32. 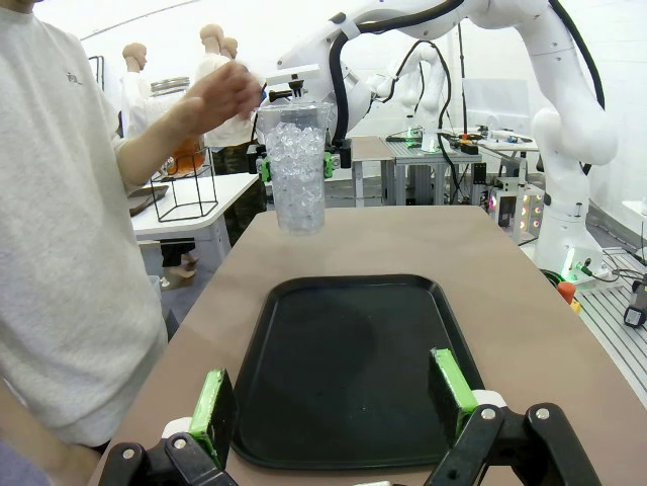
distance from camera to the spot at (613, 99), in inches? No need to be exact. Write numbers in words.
Ninety-four inches
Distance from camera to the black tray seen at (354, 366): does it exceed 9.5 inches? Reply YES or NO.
YES
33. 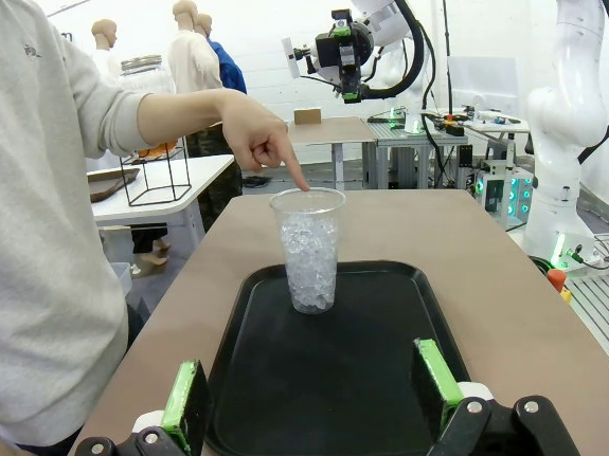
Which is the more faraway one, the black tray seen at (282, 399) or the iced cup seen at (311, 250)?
The iced cup
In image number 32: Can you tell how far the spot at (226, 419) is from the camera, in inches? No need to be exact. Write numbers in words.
Five inches
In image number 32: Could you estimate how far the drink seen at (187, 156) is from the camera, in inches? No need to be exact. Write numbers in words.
Thirty-five inches
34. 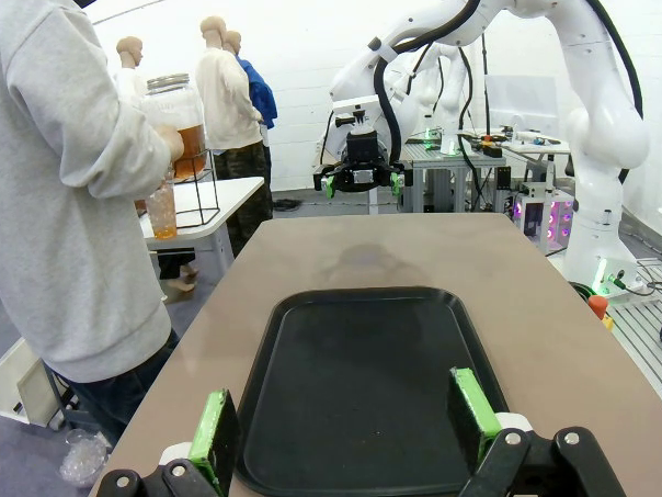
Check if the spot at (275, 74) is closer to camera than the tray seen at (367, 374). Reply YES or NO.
NO
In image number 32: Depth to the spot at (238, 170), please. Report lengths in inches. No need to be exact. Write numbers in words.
Ninety-two inches
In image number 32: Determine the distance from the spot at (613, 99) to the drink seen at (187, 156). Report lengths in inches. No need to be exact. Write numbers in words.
One hundred thirty-nine inches
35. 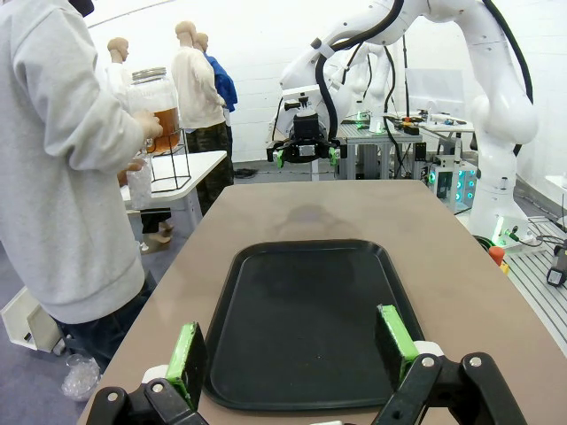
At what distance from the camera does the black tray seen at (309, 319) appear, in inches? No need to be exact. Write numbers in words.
Seventeen inches
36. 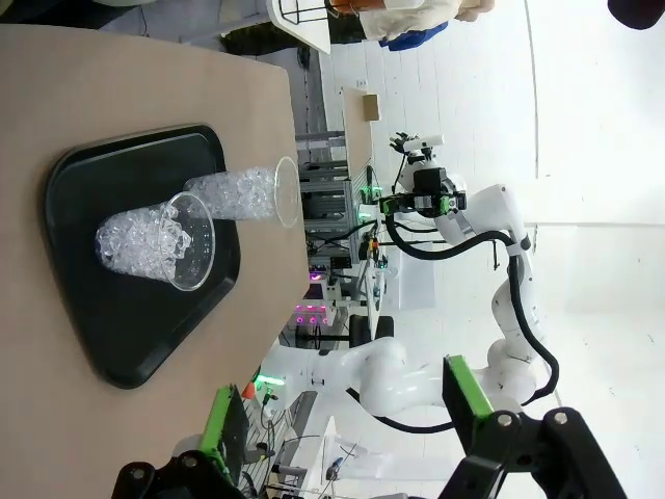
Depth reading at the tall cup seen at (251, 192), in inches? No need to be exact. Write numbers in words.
Eighteen inches
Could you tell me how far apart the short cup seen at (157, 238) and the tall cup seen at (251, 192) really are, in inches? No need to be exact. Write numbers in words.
Seven inches
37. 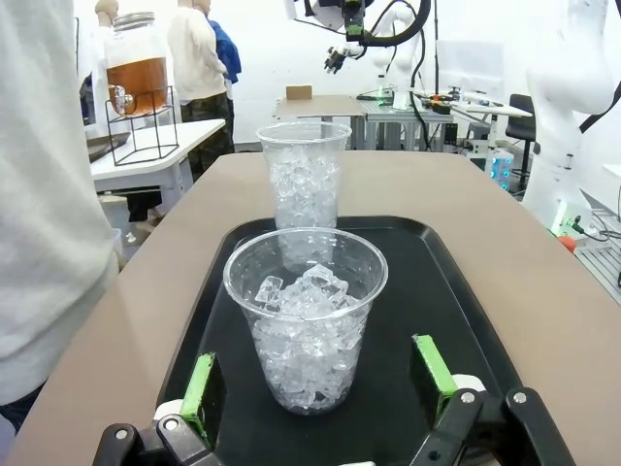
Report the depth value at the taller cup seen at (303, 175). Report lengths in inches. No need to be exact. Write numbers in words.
Twelve inches
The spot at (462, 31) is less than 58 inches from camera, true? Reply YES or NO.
NO
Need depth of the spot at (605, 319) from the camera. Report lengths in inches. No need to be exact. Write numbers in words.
Eleven inches
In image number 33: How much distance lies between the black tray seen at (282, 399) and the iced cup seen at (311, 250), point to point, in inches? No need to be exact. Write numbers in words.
Seven inches
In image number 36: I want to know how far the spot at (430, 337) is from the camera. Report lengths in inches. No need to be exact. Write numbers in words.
One hundred seventy-seven inches
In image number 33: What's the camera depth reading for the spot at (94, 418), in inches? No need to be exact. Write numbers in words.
Thirteen inches
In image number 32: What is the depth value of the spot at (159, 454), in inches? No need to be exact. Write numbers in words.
Four inches
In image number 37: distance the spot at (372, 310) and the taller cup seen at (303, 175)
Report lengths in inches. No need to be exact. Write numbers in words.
Six inches
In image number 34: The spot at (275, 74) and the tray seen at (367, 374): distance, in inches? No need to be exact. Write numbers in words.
One hundred fifty-seven inches
